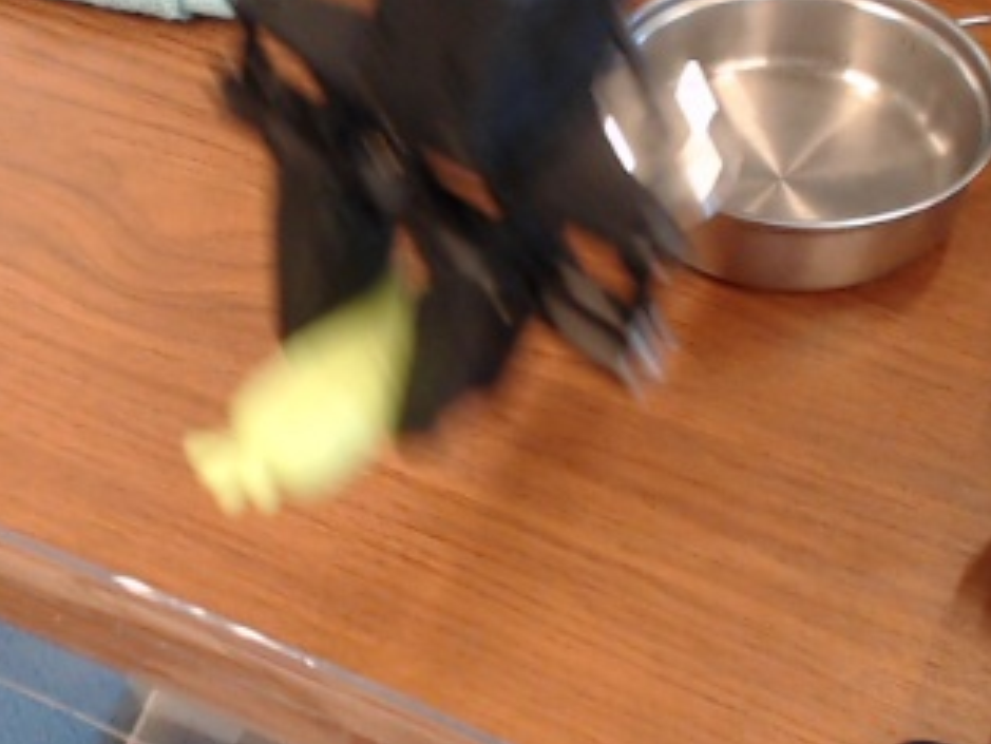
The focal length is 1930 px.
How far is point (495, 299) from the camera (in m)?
0.340
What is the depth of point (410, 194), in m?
0.351
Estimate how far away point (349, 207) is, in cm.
36.1
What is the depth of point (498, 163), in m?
0.329
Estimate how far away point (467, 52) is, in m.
0.319
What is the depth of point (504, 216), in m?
0.336
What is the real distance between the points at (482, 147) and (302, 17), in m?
0.048
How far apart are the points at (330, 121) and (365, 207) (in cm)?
2.0
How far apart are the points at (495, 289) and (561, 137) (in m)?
0.029
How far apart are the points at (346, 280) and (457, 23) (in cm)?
7.5
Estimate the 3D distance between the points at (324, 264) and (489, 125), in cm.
5.2
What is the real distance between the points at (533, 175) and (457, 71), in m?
0.022
